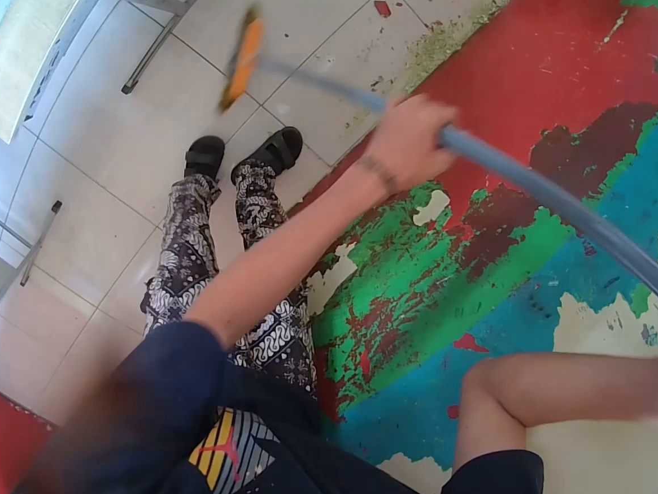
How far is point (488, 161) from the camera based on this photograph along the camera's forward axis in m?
0.292

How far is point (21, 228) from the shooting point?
1048mm

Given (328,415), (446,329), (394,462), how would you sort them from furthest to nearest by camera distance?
(328,415) > (446,329) > (394,462)

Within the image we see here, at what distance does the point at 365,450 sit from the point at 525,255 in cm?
40.7

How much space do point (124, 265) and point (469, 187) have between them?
1.335 metres

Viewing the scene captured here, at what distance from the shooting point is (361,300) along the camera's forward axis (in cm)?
73.4

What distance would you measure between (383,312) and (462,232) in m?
0.218

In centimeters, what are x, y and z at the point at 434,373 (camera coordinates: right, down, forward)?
(17.4, 20.1, 51.3)

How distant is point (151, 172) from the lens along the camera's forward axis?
1076mm

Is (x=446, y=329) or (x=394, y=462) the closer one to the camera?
(x=394, y=462)

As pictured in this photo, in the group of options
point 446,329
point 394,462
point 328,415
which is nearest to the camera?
point 394,462

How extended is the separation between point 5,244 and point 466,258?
1765 mm

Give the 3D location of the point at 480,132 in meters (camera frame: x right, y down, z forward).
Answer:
(0.366, -0.261, 0.734)

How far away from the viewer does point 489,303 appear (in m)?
0.511

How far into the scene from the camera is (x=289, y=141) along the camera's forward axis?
3.582 feet

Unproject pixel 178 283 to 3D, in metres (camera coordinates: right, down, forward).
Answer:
(-0.274, 0.070, 0.589)

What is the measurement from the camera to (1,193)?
95.3 centimetres

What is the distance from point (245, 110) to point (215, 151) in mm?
166

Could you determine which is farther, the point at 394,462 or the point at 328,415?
the point at 328,415

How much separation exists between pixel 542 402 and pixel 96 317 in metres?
1.814

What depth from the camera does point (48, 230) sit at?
108.8 cm

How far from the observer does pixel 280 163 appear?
111.0cm
